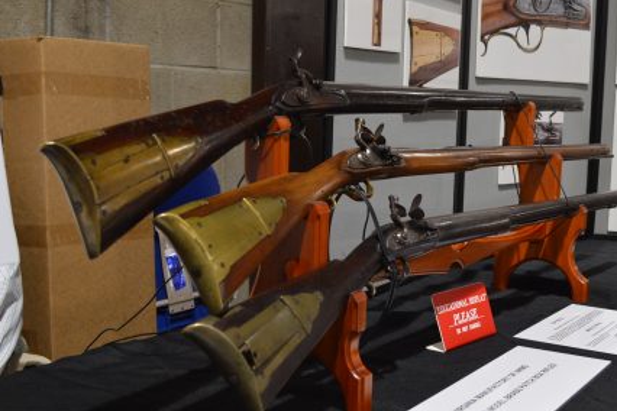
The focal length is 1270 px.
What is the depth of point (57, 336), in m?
2.452
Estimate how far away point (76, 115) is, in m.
2.449
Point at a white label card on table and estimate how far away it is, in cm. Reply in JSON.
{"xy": [497, 400], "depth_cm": 203.8}
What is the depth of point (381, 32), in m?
3.038
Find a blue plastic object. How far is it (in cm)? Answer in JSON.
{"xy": [173, 261], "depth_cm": 276.7}
